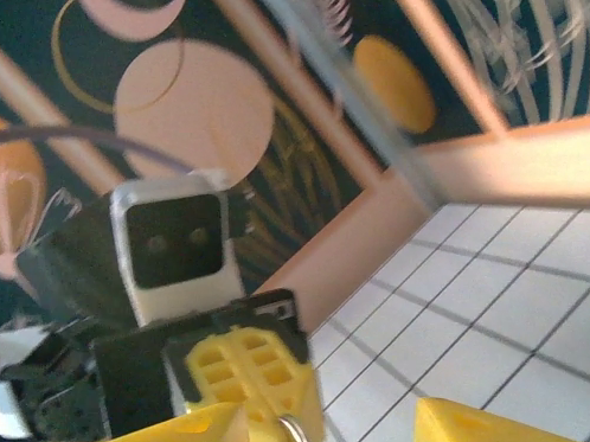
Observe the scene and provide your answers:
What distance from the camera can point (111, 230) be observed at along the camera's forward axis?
26.4 centimetres

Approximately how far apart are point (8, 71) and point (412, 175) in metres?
0.675

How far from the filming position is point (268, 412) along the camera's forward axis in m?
0.155

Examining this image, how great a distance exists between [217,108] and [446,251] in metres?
0.442

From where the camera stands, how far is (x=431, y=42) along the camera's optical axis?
0.612 metres

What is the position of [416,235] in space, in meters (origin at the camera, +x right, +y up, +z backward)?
(0.218, -0.026, -0.829)

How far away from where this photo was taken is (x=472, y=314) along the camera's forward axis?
0.541 m

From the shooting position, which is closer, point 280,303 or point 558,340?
point 280,303

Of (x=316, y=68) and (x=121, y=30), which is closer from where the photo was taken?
(x=121, y=30)

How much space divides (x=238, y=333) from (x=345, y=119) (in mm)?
712

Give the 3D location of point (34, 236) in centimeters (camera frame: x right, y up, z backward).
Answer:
(-40.2, -2.5, -74.3)

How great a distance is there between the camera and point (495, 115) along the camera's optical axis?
60.8 centimetres

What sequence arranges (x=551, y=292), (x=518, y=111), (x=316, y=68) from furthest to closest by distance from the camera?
(x=316, y=68) > (x=518, y=111) > (x=551, y=292)

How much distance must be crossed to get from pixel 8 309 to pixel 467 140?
2.464 ft

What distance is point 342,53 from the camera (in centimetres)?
81.6

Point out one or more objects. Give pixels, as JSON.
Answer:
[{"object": "ring", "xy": [300, 430]}]

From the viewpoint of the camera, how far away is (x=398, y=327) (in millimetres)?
631

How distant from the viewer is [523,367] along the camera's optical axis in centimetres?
42.5
